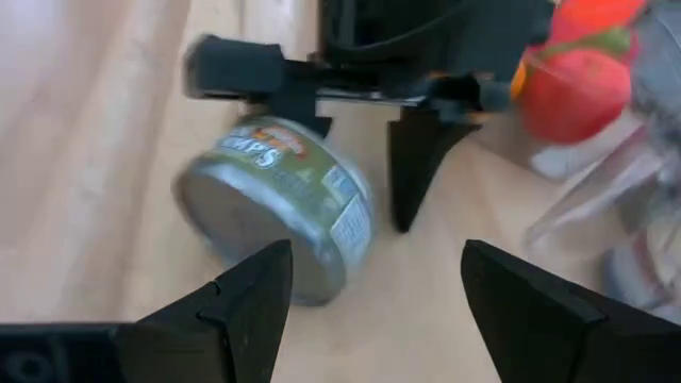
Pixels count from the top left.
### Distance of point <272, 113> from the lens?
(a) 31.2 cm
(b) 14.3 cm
b

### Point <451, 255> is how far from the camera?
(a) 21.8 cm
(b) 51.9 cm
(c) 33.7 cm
a

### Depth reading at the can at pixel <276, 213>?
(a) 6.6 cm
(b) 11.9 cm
b

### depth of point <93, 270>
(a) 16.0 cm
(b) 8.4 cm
a

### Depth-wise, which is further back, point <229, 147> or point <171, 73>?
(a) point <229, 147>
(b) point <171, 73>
b

